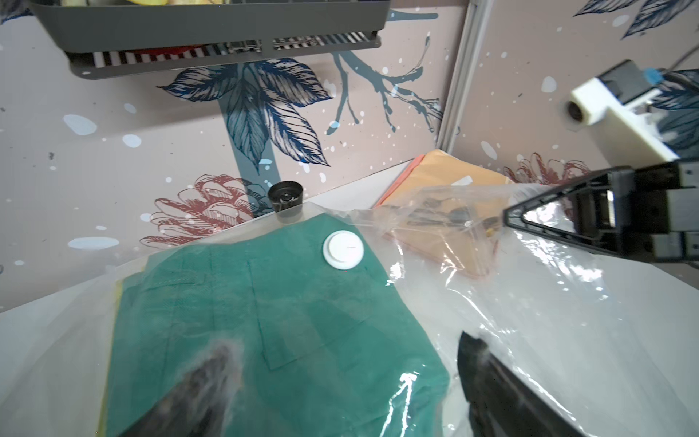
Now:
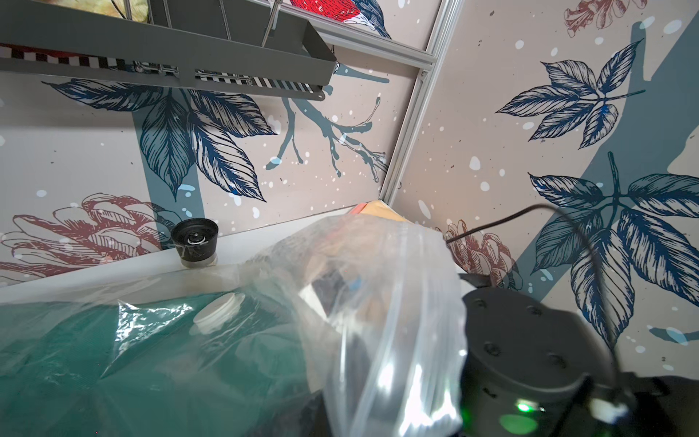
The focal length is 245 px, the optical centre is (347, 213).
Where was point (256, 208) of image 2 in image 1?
[323, 173]
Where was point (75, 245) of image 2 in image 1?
[195, 220]
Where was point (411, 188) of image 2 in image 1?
[472, 130]
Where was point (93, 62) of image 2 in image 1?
[199, 52]
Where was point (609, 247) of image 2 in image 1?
out of view
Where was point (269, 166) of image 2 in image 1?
[329, 131]
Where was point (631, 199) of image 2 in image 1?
out of view
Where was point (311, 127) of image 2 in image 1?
[363, 84]
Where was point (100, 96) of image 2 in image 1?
[194, 90]
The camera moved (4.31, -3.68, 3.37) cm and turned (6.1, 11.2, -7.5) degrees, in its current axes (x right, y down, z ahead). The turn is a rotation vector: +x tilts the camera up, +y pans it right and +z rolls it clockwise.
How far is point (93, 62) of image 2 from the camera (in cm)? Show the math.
Match in image 1: (199, 52)
Lens distortion: small, but non-square pixels can throw off triangulation
Depth by eye ≈ 24.1 cm
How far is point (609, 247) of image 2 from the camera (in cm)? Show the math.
Match in image 1: out of view, so can't triangulate
Depth by eye ≈ 47.8 cm
